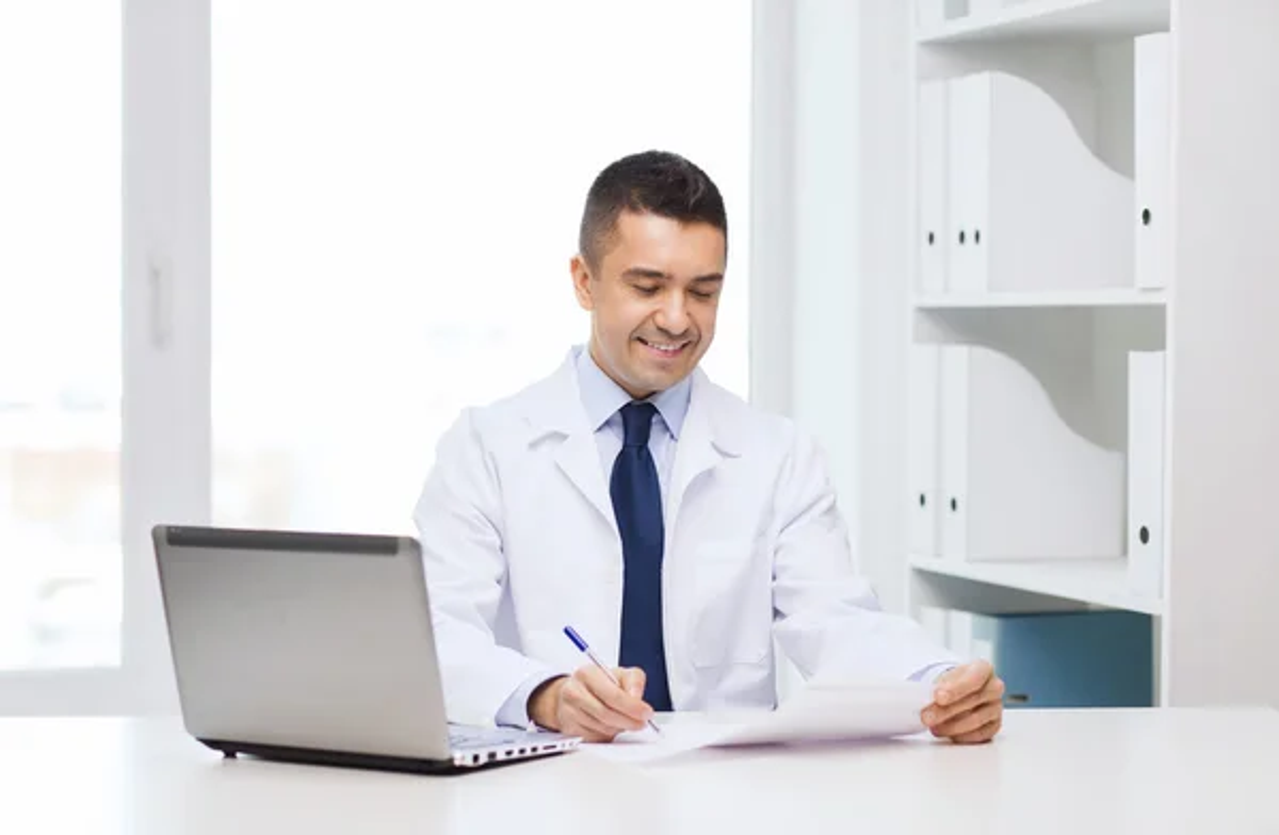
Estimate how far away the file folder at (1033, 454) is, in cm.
314.1
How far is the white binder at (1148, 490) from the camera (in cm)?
265.4
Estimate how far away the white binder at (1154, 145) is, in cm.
263.1
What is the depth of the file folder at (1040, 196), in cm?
306.1
